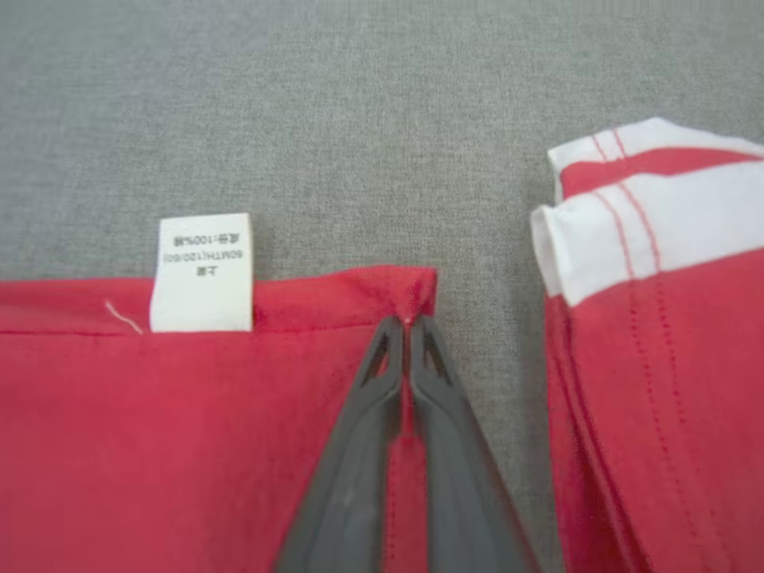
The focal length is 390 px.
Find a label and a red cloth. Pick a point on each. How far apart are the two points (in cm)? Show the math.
Label: at (202, 293), depth ≈ 11.1 cm
Red cloth: at (118, 446), depth ≈ 10.1 cm
Offset across the image ≈ 4.5 cm
Depth offset = 11.1 − 10.1 = 1.0 cm
Distance = √(offset across the image² + depth offset²) = √(4.5² + 1.0²) = 4.6 cm
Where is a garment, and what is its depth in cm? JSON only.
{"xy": [736, 269], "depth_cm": 7.5}
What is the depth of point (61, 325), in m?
0.112
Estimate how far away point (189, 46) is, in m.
0.155
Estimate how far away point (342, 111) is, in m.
0.143
